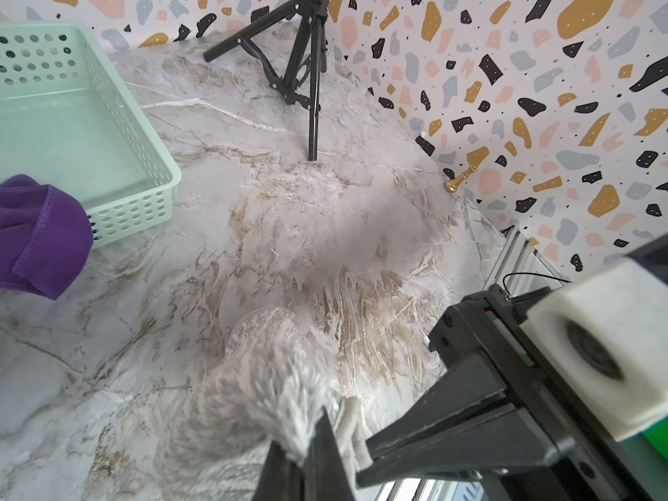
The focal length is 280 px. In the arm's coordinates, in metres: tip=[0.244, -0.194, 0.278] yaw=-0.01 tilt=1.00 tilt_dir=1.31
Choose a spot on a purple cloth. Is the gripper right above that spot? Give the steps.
Purple cloth: pixel (10, 235)
Spot straight below the gripper: (220, 417)
Gap right in the image: about -0.204 m
Gap up in the image: about 0.132 m
Image right, in the arm's axes = (cos(yaw), sin(yaw)) = (cos(-0.01), sin(-0.01)) = (1.000, -0.010)
Image up, in the arm's axes = (-sin(yaw), cos(yaw)) = (0.010, 1.000)
Move = gap right * image right + gap up * image up = -0.204 * (1.000, -0.010) + 0.132 * (0.010, 1.000) = (-0.203, 0.134) m
New position = tip + move = (0.244, -0.194) + (-0.203, 0.134) = (0.041, -0.060) m
Distance to move = sqrt((-0.203)^2 + 0.134^2) = 0.243 m
Lined up (within 0.02 m)? 0.243 >= 0.02, so no
